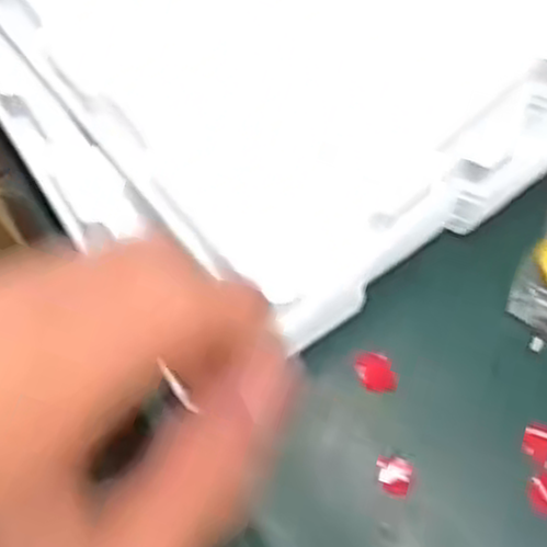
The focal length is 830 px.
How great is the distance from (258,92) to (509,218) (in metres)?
0.157

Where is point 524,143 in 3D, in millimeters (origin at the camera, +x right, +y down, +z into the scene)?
(116, -61, 381)

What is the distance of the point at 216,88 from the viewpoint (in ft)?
1.133

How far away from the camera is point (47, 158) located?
383 millimetres

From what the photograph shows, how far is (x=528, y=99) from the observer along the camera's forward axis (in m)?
0.356

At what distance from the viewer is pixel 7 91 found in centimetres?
38.0

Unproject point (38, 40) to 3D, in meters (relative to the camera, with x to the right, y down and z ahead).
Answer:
(-0.103, -0.102, 0.349)

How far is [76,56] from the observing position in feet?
1.120

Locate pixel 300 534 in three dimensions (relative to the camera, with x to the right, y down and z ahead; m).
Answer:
(0.012, 0.116, 0.404)

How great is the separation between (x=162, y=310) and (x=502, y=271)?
0.281 meters

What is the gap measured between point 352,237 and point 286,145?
0.048m

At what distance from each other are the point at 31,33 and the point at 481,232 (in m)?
0.241

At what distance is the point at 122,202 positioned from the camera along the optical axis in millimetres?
364

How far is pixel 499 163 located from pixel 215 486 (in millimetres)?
241

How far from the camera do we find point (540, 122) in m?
0.377

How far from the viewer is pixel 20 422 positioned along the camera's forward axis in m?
0.166

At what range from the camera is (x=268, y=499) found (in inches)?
15.92
